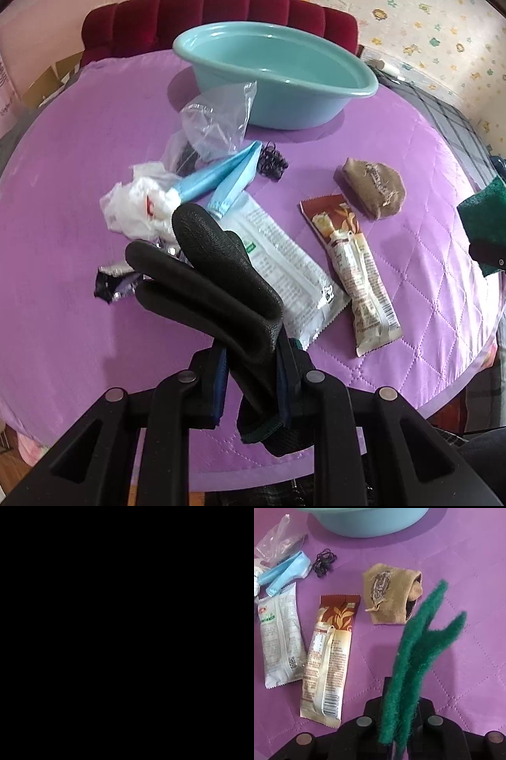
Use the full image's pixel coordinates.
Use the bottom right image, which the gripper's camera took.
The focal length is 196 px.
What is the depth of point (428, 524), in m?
0.289
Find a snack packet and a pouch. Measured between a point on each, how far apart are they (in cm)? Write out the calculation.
Snack packet: pixel (327, 653), depth ≈ 21.0 cm
Pouch: pixel (390, 596), depth ≈ 20.3 cm
Difference across the image ≈ 9.5 cm
Depth difference = 21.0 - 20.3 = 0.7 cm
Straight-line distance = sqrt(difference across the image^2 + depth difference^2) = sqrt(9.5^2 + 0.7^2) = 9.5 cm
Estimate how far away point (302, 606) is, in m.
0.251
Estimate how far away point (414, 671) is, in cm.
7.1
